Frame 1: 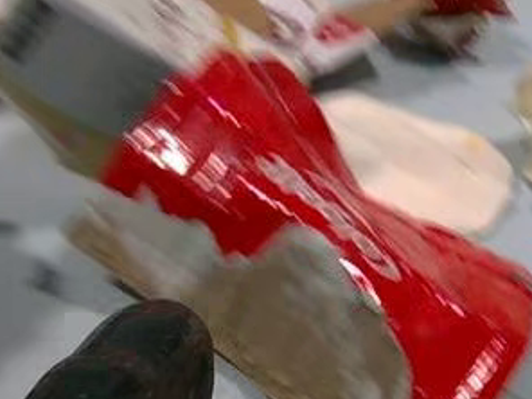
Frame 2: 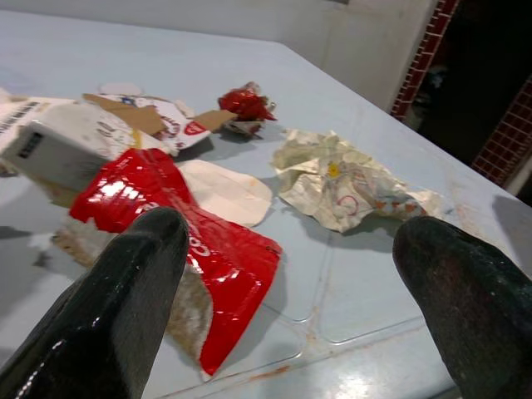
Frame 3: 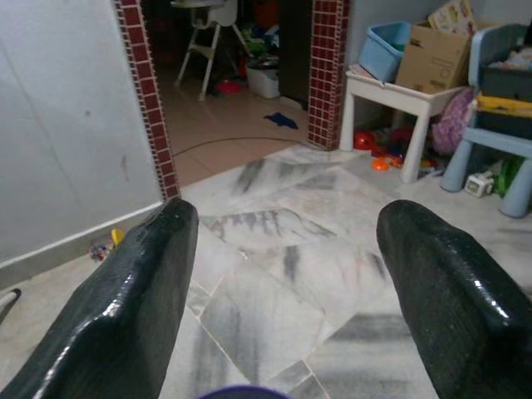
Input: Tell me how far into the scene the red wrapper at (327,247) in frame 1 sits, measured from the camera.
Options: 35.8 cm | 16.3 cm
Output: 16.3 cm
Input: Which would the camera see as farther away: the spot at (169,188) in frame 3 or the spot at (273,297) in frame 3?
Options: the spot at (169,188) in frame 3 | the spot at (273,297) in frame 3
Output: the spot at (169,188) in frame 3
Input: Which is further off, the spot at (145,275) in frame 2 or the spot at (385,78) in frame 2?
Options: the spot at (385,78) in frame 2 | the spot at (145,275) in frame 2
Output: the spot at (385,78) in frame 2
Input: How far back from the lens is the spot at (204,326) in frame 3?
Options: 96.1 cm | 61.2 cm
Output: 96.1 cm
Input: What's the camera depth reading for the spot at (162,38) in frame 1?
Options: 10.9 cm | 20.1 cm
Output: 20.1 cm
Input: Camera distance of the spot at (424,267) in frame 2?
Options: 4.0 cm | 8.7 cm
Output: 8.7 cm
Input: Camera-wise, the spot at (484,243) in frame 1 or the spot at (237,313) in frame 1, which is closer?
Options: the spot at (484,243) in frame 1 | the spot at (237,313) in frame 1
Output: the spot at (237,313) in frame 1
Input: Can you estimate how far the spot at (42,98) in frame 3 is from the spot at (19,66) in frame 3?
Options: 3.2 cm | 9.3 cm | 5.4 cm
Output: 9.3 cm
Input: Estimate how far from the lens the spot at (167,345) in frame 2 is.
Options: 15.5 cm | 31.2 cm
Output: 15.5 cm
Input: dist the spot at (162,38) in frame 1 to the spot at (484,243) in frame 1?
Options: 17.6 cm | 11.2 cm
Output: 11.2 cm
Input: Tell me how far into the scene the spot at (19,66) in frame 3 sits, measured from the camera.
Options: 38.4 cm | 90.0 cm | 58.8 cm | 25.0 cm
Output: 90.0 cm
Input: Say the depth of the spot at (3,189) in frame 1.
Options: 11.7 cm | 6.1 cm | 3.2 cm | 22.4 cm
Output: 22.4 cm
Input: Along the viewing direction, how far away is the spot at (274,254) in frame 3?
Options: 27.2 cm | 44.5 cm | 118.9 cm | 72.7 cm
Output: 118.9 cm
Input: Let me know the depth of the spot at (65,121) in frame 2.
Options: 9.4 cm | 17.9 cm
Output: 17.9 cm
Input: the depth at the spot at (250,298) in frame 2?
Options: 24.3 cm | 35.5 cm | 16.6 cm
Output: 16.6 cm
